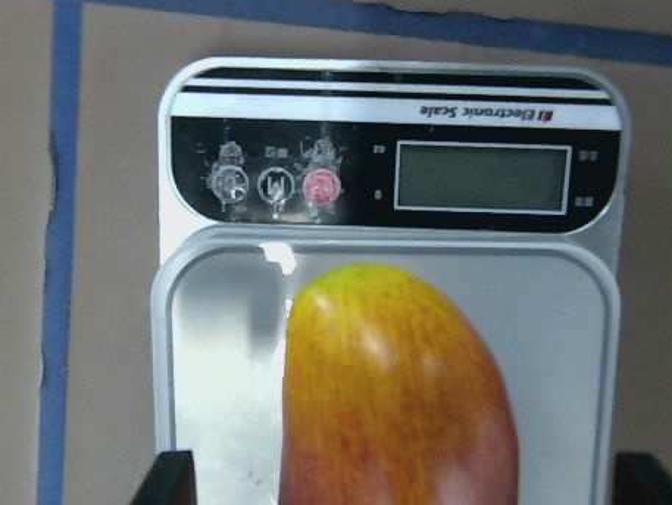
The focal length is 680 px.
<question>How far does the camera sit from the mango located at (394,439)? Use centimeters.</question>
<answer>16.1</answer>
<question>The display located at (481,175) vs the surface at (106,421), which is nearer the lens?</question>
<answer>display located at (481,175)</answer>
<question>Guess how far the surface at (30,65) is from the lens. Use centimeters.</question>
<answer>24.8</answer>
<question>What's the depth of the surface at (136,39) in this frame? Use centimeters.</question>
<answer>24.3</answer>
